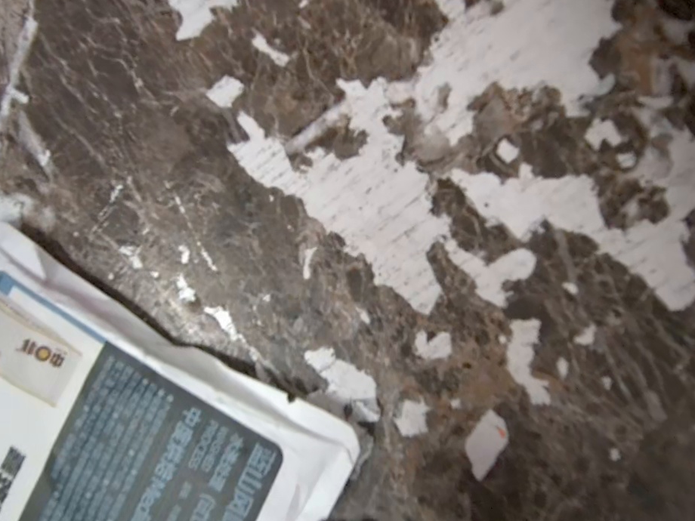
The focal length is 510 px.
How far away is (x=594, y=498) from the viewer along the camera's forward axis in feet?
0.403

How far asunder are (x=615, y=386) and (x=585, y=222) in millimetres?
38

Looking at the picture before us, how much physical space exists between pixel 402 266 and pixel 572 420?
5.4cm

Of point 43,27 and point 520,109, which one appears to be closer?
point 520,109

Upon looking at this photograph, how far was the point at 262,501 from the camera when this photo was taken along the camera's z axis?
0.134m

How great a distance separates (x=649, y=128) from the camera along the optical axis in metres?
0.124

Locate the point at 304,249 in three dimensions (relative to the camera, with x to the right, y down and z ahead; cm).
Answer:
(-1.2, -0.3, 13.6)

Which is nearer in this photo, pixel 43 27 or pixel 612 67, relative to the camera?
pixel 612 67

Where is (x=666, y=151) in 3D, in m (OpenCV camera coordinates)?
(0.077, -0.024, 0.123)

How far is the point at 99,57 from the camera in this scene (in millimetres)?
146

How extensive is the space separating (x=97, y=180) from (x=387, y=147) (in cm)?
8.3

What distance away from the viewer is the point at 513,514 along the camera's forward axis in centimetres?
12.6

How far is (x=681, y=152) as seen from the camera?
122 millimetres

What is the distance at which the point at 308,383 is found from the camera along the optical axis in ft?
0.441

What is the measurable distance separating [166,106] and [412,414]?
0.103 meters

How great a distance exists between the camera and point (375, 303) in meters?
0.132

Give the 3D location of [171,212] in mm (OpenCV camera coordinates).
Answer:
(-49, -13, 142)

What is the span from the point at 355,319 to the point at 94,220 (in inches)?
3.16

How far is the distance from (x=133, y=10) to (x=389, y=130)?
8.2 centimetres

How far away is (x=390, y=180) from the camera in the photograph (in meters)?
0.132
